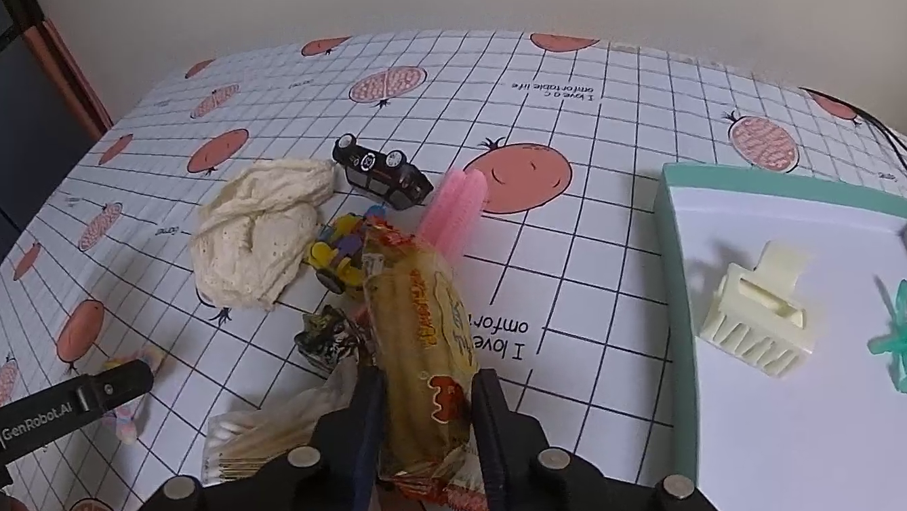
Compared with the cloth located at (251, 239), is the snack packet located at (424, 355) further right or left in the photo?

right

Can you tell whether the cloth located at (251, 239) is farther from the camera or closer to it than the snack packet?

farther

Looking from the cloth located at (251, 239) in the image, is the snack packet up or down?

down

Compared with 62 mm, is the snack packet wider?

no

